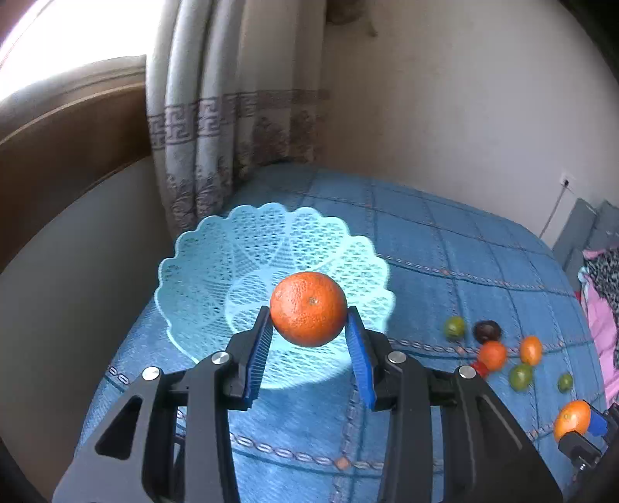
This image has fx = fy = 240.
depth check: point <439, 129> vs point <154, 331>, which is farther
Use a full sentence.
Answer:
Comparing how far point <439, 129> and point <154, 331> are from the camera, the farther is point <439, 129>.
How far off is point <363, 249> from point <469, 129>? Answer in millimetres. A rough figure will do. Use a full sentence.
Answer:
The real-world distance between point <469, 129> and point <363, 249> is approximately 1110mm.
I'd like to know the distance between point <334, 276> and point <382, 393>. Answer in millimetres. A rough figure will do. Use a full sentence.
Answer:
Point <334, 276> and point <382, 393> are 206mm apart.
